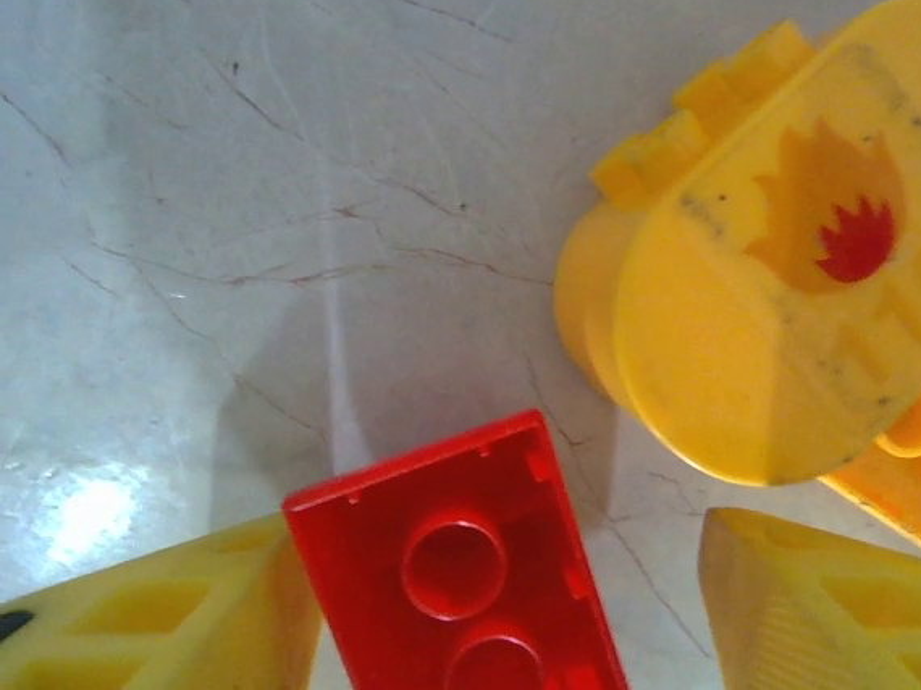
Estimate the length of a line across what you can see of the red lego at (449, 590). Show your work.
Real size ≈ 3.2 cm
Endpoints: (331, 627), (582, 549)
Apparent size = √((582 − 331)² + (627 − 549)²) = 263 px
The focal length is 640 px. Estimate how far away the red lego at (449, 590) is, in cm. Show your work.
Distance = focal length × real size ÷ apparent size = 640 × 3.2 ÷ 263 = 7.8 cm
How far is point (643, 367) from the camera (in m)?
0.068
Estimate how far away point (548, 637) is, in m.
0.079
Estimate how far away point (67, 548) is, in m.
0.091
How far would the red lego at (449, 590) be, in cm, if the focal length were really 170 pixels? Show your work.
Distance = focal length × real size ÷ apparent size = 170 × 3.2 ÷ 263 = 2.1 cm
